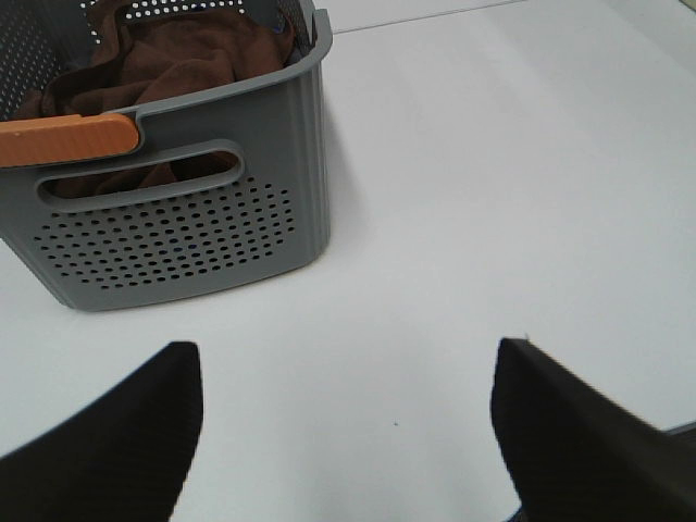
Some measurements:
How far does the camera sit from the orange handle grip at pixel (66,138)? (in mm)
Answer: That's 284 mm.
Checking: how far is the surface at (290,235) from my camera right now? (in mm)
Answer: Roughly 415 mm.
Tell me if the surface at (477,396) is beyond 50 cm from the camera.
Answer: no
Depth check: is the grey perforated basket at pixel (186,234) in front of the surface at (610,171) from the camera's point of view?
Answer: yes
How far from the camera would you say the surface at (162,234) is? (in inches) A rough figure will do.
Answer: 15 in.
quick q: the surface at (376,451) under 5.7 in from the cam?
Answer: no
